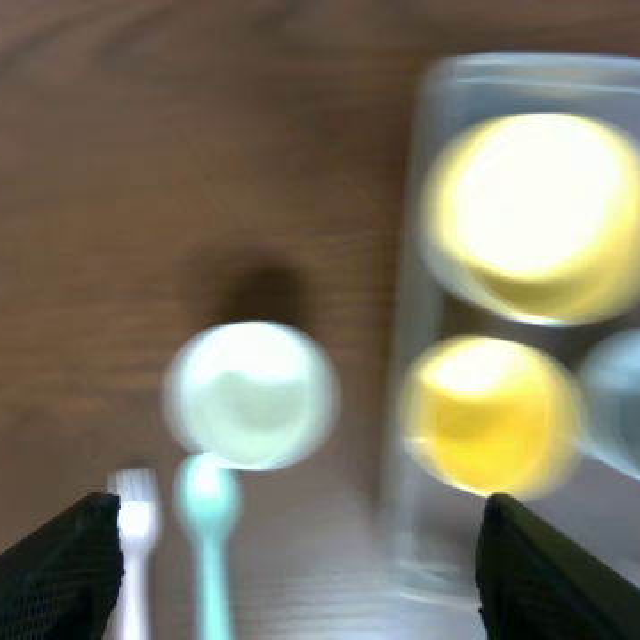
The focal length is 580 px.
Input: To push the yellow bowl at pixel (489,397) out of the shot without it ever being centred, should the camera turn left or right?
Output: Left
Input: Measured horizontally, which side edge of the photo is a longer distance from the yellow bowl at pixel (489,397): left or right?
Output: Left
